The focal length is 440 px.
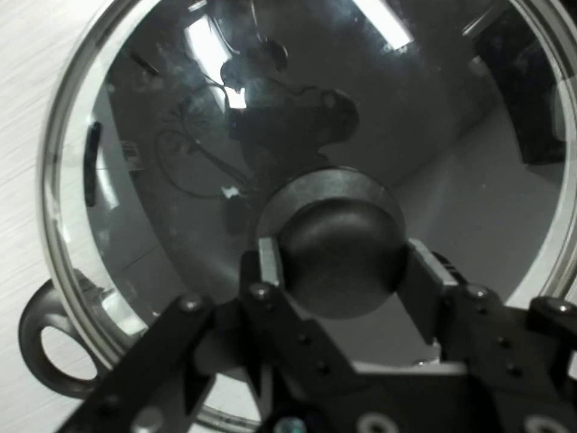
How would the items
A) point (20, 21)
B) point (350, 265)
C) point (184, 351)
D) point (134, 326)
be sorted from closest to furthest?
point (184, 351), point (350, 265), point (134, 326), point (20, 21)

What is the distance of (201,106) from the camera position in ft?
0.664

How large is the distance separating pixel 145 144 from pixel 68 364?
27.8cm

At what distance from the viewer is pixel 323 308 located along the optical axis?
0.160m

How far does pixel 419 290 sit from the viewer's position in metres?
0.150

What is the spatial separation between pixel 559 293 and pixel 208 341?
177 millimetres

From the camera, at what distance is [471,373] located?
9.8 centimetres

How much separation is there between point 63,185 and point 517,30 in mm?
214

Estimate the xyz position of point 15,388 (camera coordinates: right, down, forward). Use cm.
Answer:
(-25.2, 15.9, 39.1)

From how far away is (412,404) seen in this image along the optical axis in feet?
0.293

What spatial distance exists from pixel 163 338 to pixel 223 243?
0.119 metres

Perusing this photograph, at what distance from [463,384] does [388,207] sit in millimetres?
82

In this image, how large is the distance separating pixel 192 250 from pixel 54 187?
7.1 cm

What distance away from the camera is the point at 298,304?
0.160 metres

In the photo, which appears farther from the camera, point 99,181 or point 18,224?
point 18,224

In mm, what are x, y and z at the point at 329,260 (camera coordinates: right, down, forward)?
(14, 15, 155)

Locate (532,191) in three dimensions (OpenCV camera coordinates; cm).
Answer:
(11.7, -1.2, 22.2)

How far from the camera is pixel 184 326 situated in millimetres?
106

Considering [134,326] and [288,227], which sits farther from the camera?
[134,326]

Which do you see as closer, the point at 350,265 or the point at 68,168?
the point at 350,265

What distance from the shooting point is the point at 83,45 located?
176 millimetres

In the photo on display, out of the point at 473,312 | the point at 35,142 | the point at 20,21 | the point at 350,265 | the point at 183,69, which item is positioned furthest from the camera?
the point at 35,142

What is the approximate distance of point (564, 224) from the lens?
215mm
